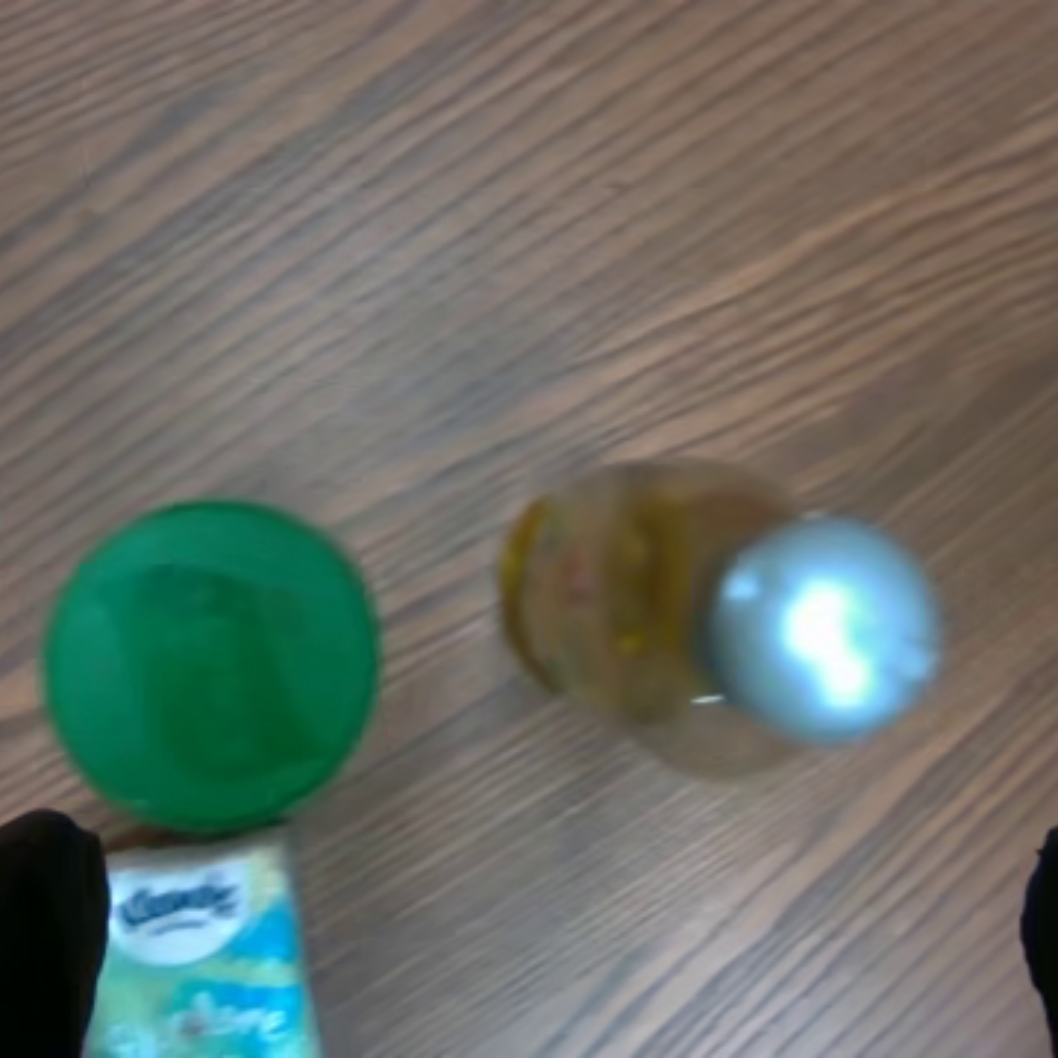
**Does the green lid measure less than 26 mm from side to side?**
Nope

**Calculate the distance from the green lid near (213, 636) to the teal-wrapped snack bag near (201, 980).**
107 mm

